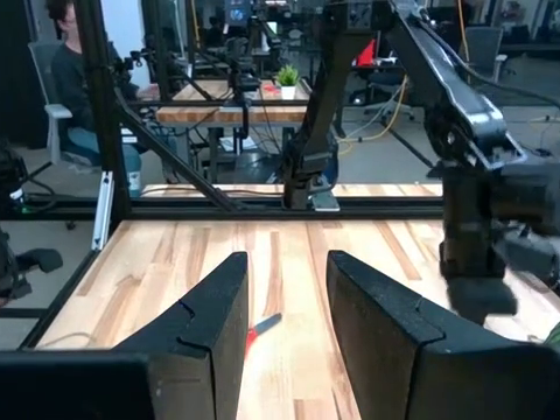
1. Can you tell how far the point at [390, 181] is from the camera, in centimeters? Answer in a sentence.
In camera coordinates, the point at [390, 181] has a depth of 312 centimeters.
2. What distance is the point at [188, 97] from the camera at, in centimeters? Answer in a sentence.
From the lens, the point at [188, 97] is about 192 centimeters away.
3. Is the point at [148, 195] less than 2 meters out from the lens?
Yes
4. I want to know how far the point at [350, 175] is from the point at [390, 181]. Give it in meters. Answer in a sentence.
Measured point to point, the point at [350, 175] and the point at [390, 181] are 0.32 meters apart.
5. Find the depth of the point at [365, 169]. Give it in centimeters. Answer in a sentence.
In this image, the depth of the point at [365, 169] is roughly 335 centimeters.
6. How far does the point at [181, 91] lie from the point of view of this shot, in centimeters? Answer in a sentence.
The distance between the lens and the point at [181, 91] is 208 centimeters.
